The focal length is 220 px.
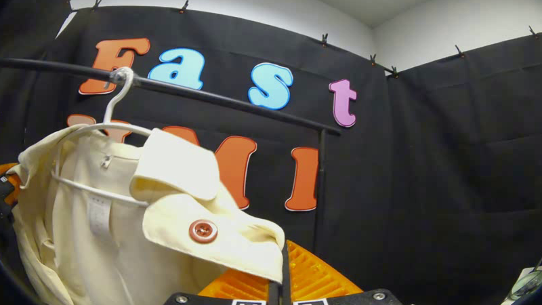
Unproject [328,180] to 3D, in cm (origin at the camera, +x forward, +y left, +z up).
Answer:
(101.6, -27.7, -15.6)

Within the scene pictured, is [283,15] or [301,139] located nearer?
[301,139]

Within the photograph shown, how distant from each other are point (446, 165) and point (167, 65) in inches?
59.48

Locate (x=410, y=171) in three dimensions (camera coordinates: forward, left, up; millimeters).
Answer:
(1094, -830, -140)

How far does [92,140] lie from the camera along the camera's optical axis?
0.770ft

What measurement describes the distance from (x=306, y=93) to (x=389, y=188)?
2.651ft

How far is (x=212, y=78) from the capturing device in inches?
33.98

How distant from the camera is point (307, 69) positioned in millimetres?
1047

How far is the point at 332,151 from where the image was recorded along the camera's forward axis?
104.6 centimetres

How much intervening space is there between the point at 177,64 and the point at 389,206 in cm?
142.8

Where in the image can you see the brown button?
[203,231]

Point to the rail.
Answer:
(219,99)

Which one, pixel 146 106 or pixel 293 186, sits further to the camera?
pixel 293 186

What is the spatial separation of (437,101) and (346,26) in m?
1.658

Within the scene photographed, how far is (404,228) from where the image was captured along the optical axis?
40.58 inches

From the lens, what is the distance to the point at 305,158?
3.278ft

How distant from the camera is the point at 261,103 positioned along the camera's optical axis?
933 mm

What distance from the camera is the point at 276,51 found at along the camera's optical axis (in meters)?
0.995
